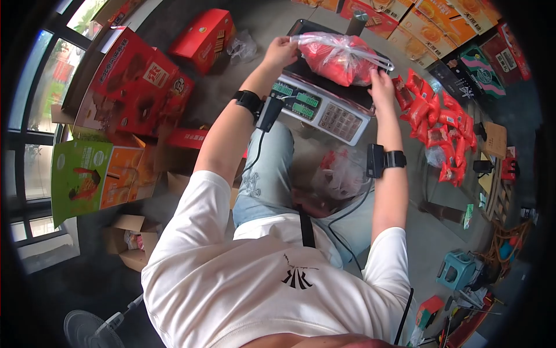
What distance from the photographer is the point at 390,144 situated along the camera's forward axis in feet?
1.054

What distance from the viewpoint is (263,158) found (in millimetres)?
529

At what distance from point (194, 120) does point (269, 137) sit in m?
0.876

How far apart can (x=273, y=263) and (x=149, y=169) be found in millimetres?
1015

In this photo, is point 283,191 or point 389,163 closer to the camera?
point 389,163

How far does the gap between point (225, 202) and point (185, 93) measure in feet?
3.284

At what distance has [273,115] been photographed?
336 mm

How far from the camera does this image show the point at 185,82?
926 millimetres

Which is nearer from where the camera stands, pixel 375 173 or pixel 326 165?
pixel 375 173

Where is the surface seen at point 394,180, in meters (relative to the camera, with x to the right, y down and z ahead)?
(0.241, 0.022, 0.307)

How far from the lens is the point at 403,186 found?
0.299 m

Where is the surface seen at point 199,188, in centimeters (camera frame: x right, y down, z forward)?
(-12.3, 3.0, 26.4)

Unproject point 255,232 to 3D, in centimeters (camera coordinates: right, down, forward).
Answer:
(-5.8, 17.2, 46.5)

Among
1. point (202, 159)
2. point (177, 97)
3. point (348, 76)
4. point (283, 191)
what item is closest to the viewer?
point (202, 159)

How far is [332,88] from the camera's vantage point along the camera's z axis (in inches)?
17.75

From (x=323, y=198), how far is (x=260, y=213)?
0.535 meters

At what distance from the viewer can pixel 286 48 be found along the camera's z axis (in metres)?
0.334

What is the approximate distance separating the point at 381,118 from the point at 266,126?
25.6 cm

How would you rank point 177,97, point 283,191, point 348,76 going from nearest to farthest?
point 348,76, point 283,191, point 177,97

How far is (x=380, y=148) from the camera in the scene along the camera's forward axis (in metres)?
0.319

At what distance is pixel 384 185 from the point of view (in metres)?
0.323

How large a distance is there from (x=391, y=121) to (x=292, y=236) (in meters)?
0.369
